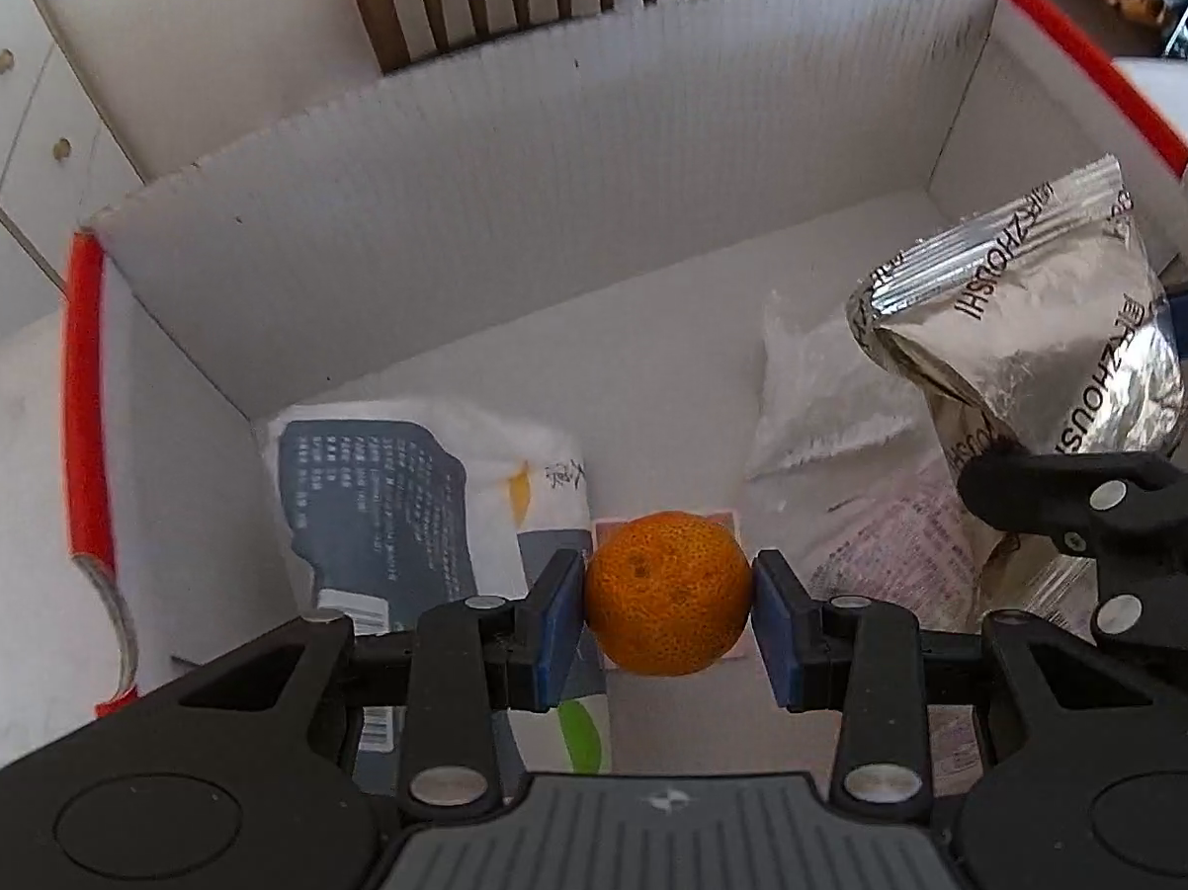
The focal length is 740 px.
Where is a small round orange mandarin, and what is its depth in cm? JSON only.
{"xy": [666, 604], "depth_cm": 13.1}
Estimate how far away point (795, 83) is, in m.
0.200
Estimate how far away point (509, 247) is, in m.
0.211
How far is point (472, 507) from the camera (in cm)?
18.6
